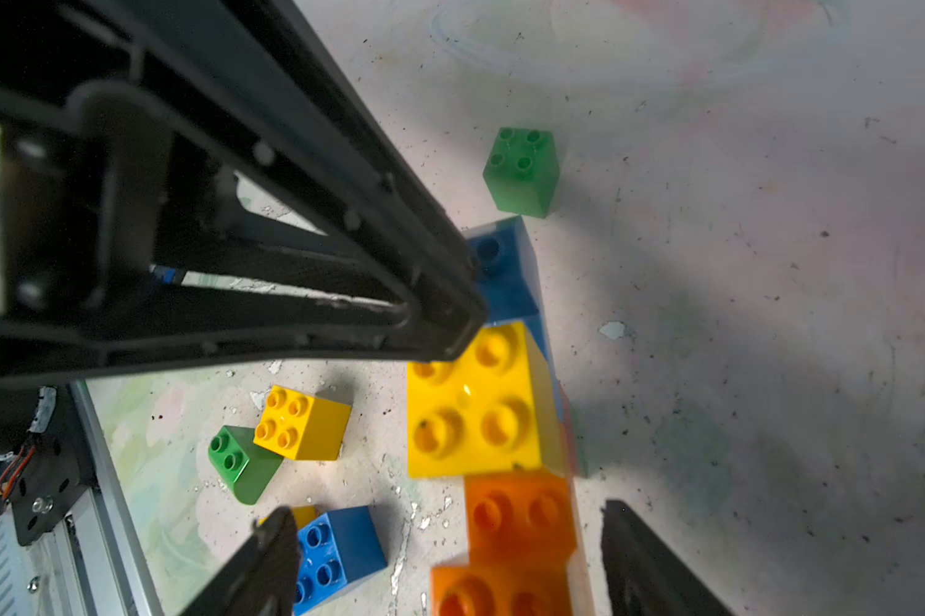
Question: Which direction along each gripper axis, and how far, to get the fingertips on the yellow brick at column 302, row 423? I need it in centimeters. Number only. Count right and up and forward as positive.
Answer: [-7.6, -7.8, 10.9]

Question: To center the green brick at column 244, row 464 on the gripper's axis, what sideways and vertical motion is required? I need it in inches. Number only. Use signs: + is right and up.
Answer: [-4.6, -4.4]

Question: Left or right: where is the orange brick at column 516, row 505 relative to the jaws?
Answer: right

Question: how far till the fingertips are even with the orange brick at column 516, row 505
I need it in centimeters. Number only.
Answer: 0.8

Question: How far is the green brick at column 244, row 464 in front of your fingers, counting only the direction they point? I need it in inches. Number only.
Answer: 4.4

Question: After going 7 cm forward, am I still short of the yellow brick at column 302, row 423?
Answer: yes

